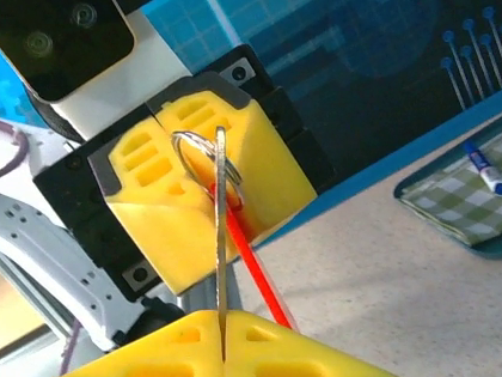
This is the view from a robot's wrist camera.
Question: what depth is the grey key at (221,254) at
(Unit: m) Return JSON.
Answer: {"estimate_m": 0.095}

